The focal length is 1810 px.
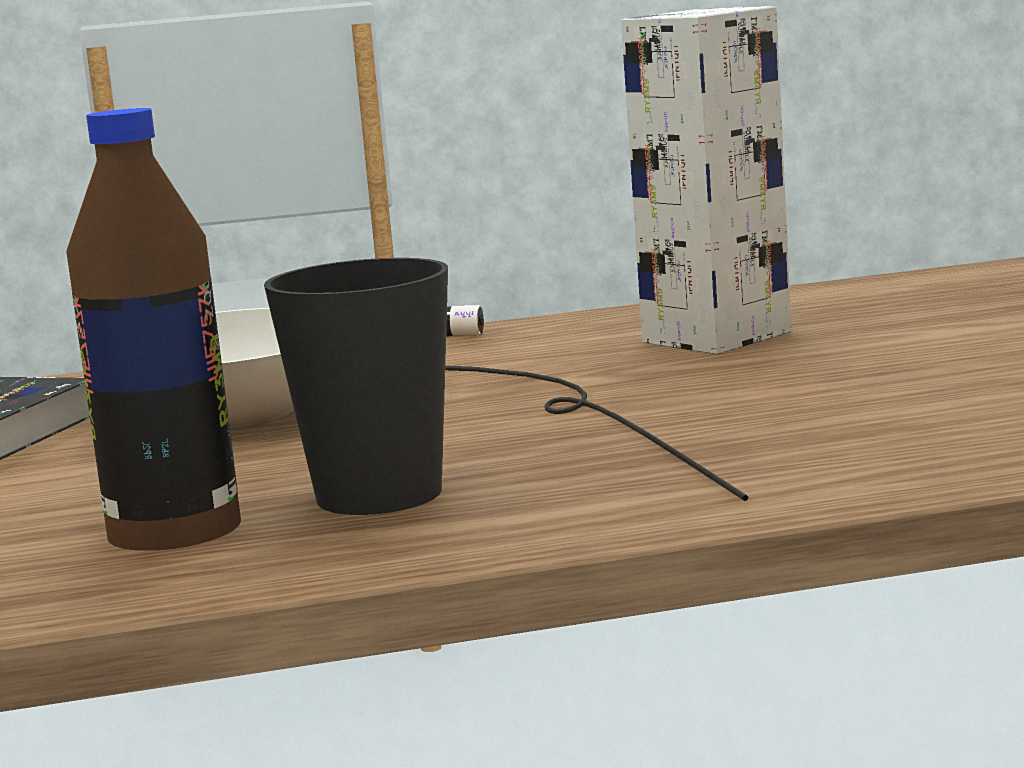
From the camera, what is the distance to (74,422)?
1.115 meters

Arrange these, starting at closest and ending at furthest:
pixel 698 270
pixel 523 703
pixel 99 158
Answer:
pixel 99 158
pixel 698 270
pixel 523 703

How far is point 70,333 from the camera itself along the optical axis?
413.5 cm

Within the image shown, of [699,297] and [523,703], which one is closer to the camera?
[699,297]

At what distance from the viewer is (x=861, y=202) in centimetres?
427.1

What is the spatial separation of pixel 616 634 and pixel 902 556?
5.375 ft

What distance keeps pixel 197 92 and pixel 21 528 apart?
5.868ft

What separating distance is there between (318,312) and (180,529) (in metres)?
0.122

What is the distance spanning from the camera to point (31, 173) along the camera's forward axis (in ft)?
13.267

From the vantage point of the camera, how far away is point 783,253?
118.2 centimetres

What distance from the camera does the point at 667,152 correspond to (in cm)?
114.7

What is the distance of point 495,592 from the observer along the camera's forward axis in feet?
2.595

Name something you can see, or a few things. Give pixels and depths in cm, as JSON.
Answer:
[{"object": "cup", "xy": [366, 378], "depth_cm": 86.1}, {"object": "bottle", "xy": [149, 348], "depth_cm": 83.6}]

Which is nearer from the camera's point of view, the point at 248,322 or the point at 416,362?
the point at 416,362

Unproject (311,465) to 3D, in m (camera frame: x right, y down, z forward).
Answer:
(-0.099, 0.040, 0.896)

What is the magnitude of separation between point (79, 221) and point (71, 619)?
0.618 ft

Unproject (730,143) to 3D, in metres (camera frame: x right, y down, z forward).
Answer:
(0.137, -0.151, 1.135)

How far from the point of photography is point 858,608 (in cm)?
246.2
